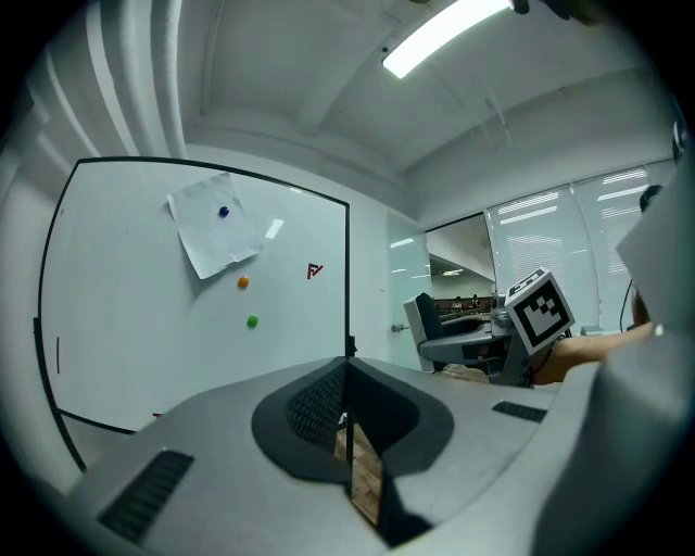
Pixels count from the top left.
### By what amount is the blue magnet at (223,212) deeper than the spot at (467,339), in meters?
about 0.25 m

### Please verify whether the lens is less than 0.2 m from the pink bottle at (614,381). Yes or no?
pink bottle not visible

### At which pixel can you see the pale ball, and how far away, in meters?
not in frame

